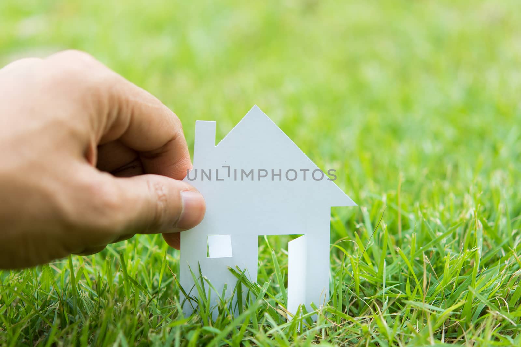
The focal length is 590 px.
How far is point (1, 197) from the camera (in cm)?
16.6
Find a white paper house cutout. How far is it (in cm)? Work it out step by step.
Position in the image: (258, 209)
Edge pixels: (236, 126), (290, 312)
Apparent span = sqrt((290 - 236)^2 + (312 - 126)^2) = 194 px
True span: about 7.0 cm
Distance from the camera = focal length * true span / apparent span = 590 * 7.0 / 194 = 21.3 cm
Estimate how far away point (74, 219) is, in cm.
17.3
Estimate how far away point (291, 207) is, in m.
0.213
